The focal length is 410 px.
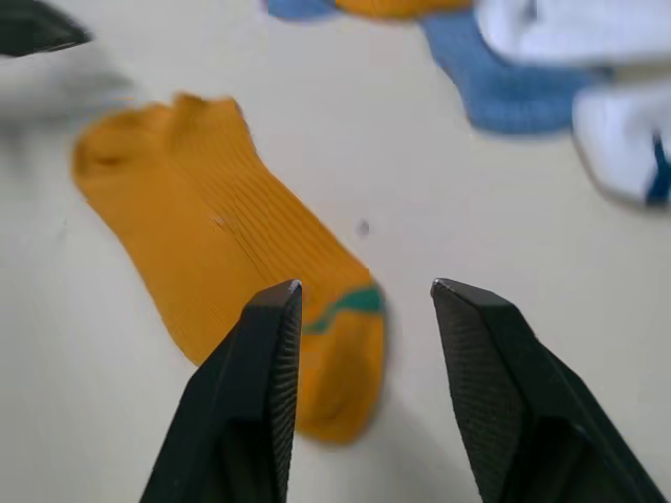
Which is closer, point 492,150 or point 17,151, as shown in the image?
point 492,150

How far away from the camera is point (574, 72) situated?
0.186m

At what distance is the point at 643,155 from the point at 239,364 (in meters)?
0.168

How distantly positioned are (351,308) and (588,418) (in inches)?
3.44

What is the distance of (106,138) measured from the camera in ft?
0.712

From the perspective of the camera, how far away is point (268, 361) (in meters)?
0.064

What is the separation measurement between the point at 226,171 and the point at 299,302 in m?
0.114

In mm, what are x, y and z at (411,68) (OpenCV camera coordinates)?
(41, -99, 222)

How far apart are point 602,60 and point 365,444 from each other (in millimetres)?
197

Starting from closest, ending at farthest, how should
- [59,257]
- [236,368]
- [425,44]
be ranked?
[236,368] → [59,257] → [425,44]

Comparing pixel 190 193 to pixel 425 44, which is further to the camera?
pixel 425 44

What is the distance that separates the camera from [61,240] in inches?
7.65

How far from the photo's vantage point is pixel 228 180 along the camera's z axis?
0.189 meters

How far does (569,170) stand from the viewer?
0.545ft

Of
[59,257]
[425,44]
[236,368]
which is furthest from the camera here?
[425,44]

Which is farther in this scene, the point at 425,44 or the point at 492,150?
the point at 425,44

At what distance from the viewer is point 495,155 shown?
6.97 inches

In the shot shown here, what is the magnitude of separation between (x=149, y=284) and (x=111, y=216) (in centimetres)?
4.7

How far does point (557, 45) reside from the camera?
0.191 meters

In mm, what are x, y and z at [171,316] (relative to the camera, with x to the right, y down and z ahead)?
(-61, 25, 153)

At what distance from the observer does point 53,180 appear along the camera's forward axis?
220 millimetres

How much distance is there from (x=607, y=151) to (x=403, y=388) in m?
0.126

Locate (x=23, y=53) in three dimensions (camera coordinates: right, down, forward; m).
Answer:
(-0.172, -0.108, 0.224)
